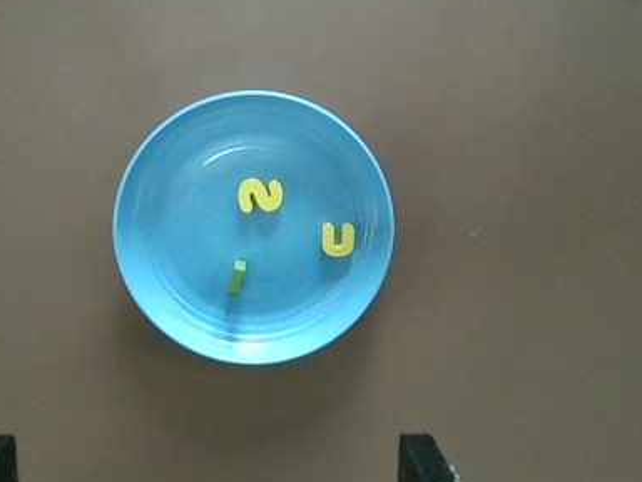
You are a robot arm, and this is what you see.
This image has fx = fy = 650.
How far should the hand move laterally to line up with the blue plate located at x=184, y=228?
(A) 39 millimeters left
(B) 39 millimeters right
A
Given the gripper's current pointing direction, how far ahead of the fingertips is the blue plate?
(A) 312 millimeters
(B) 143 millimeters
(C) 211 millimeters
A
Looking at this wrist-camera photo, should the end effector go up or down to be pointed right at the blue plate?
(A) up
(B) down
A
